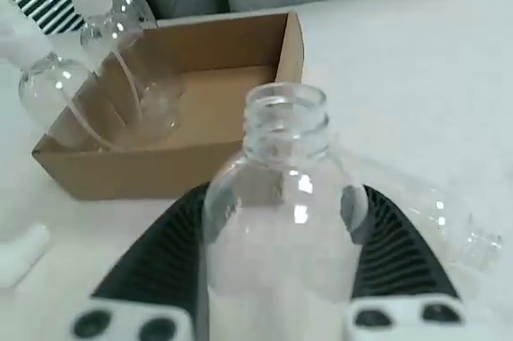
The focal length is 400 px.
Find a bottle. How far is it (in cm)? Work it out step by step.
Position in the image: (264, 245)
Edge pixels: (204, 213), (368, 213)
Size in the image = 368 - 204 = 164 px
Real size ≈ 4.6 cm
Distance from the camera = focal length · real size / size in the image = 400 · 4.6 / 164 = 11.2 cm
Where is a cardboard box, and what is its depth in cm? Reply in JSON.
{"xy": [224, 57], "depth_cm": 36.0}
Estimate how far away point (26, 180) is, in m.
0.300
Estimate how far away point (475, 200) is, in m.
0.231
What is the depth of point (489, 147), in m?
0.258
